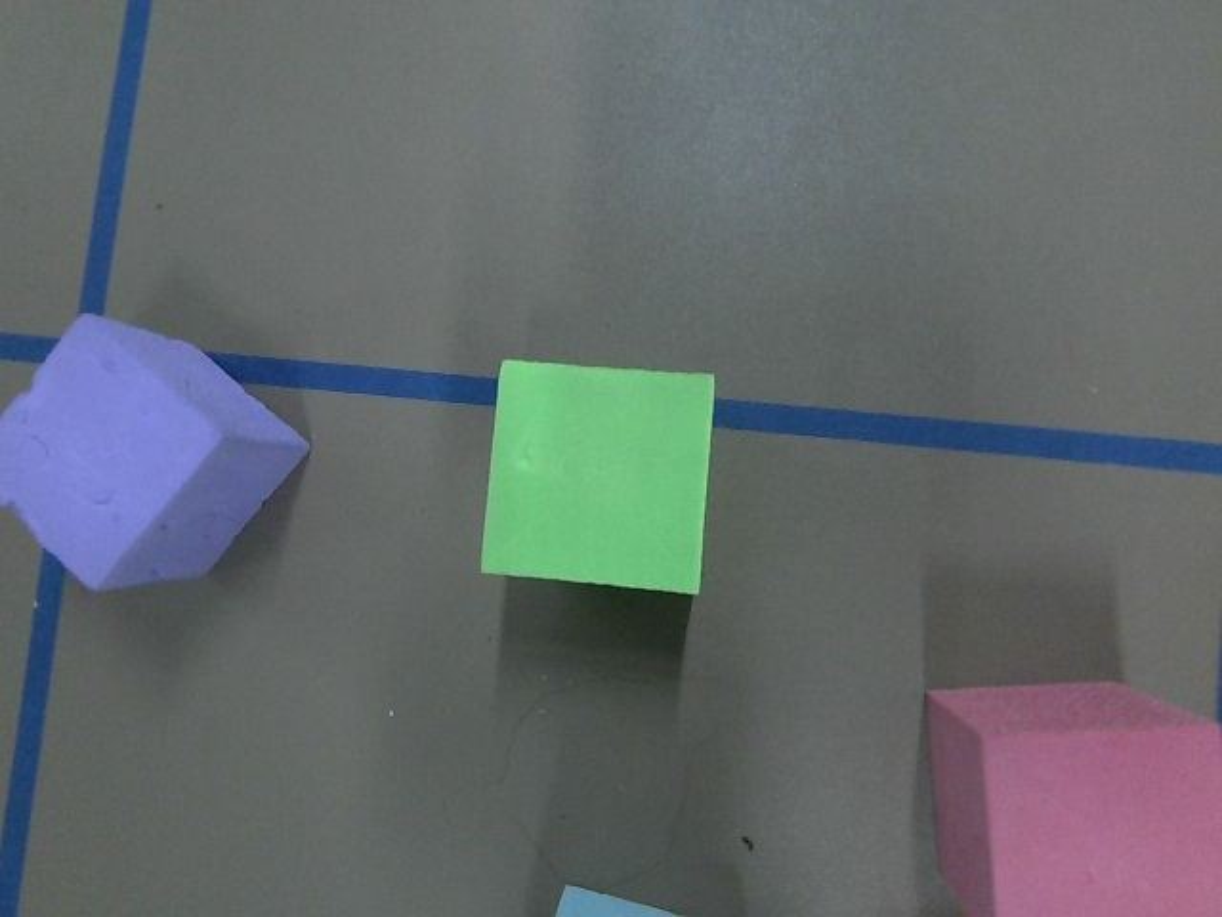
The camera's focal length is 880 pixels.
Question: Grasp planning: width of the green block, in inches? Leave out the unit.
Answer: 2.2

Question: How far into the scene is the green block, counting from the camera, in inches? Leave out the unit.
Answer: 8.8

